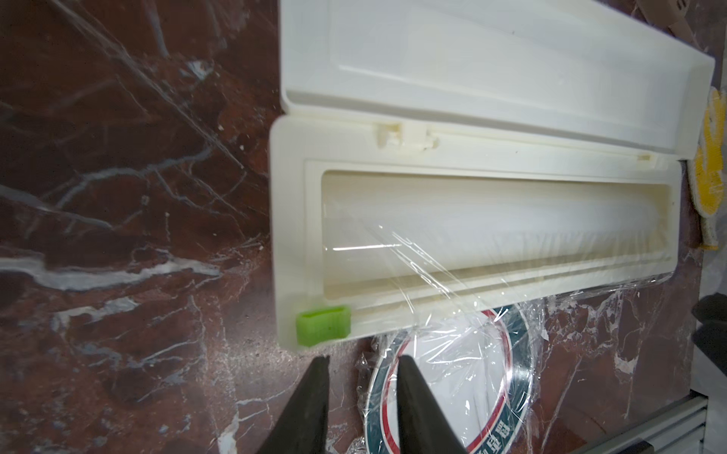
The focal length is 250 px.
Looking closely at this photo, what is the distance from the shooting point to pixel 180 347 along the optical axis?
15.7 centimetres

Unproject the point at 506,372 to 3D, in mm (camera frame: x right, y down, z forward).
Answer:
(146, 138, 257)

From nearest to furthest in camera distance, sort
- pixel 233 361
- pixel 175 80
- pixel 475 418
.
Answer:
pixel 175 80 < pixel 233 361 < pixel 475 418

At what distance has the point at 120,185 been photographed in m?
0.14

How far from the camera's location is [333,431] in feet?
0.65

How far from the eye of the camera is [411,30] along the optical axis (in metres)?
0.10

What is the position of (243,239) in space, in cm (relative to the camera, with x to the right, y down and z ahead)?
(-7.7, 0.8, 16.7)

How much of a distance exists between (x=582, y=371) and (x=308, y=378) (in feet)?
1.30

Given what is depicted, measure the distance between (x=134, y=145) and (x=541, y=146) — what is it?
8.74 inches

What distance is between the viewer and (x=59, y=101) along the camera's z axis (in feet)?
0.43

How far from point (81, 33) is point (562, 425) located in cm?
53.4

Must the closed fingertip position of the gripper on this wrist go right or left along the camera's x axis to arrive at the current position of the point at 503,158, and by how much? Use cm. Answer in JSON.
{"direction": "right", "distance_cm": 6.8}

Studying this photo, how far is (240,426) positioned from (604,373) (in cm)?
44.0

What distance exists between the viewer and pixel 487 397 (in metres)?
0.25

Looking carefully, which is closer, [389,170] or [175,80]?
[389,170]

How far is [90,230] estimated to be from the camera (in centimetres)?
13.9

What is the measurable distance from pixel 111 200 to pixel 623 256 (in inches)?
13.59

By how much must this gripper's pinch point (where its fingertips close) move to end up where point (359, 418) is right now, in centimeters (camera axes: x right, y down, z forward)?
(-0.2, 9.6, 11.1)

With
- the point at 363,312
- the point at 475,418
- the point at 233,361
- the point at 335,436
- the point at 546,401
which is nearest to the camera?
the point at 363,312

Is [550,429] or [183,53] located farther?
[550,429]

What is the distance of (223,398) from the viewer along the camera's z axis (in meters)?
0.17

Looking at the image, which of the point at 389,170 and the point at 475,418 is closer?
the point at 389,170

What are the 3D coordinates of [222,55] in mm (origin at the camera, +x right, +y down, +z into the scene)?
(-86, -98, 156)

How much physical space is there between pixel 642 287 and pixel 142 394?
22.45 inches

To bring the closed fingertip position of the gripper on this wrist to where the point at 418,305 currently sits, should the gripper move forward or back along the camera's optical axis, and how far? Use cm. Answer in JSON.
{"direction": "forward", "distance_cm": 3.2}

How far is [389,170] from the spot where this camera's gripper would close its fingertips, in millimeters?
75

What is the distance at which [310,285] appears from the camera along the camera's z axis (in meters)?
0.11
